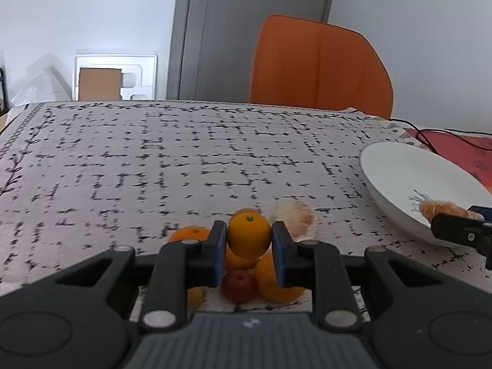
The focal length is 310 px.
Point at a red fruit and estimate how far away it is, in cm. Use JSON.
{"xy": [238, 286], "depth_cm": 19.6}
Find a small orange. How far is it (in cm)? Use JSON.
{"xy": [249, 236], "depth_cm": 13.3}
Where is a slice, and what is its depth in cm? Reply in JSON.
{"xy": [443, 210], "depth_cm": 18.8}
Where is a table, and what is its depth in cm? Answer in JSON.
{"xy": [171, 160], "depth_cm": 33.9}
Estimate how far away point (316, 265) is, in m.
0.09
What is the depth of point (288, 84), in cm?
77.0
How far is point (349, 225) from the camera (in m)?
0.29
